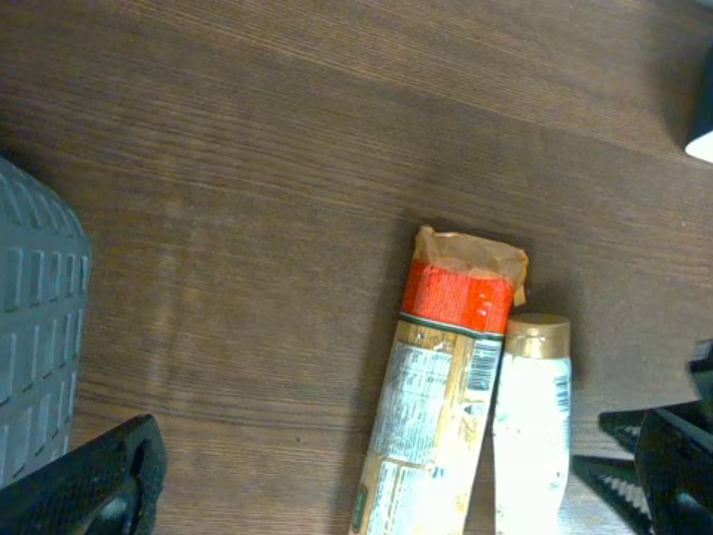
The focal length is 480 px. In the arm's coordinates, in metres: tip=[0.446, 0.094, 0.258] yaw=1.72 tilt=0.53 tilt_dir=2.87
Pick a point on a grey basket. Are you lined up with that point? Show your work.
Grey basket: at (8, 244)
Where the gripper would land: (318, 320)
Gap right in the image ≈ -0.130 m
Gap up in the image ≈ 0.045 m
Image right, in the arm's axes = (cos(yaw), sin(yaw)) = (cos(1.72), sin(1.72)) = (-0.149, 0.989)
Image up, in the arm's axes = (-sin(yaw), cos(yaw)) = (-0.989, -0.149)
Move = gap right × image right + gap up × image up = -0.130 × (-0.149, 0.989) + 0.045 × (-0.989, -0.149) = (-0.025, -0.135) m
Target = tip + move = (0.446, 0.094) + (-0.025, -0.135) = (0.421, -0.041) m
Distance to move = √((-0.025)² + (-0.135)²) = 0.137 m
Lined up (within 0.02 m)? 0.137 ≥ 0.02, so no
